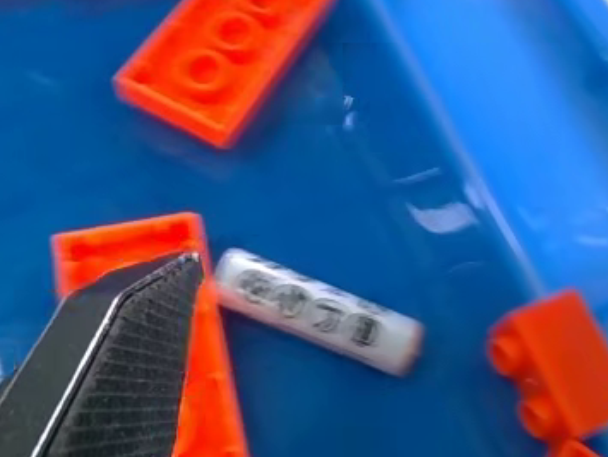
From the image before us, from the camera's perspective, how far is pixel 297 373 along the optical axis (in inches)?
5.84

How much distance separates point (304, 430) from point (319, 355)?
0.056 feet

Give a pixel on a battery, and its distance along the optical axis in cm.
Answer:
[317, 310], 14.9 cm

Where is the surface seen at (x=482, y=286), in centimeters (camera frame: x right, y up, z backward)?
(4.4, -1.4, -16.6)

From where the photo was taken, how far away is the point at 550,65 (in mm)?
146

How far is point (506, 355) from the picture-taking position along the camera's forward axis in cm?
14.9

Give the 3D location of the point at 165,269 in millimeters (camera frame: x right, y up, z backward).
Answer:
(-18, -6, -92)

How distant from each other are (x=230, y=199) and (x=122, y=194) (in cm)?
2.6

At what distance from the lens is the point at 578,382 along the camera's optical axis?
0.468ft

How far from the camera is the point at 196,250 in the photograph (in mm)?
156

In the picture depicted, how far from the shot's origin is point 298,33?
18.6cm

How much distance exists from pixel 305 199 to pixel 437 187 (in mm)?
36

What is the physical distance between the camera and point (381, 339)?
0.492 ft

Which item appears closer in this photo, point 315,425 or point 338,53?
point 315,425

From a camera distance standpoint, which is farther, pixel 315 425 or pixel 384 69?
pixel 384 69

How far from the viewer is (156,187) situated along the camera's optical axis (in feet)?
0.545

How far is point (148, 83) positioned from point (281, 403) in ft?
0.283
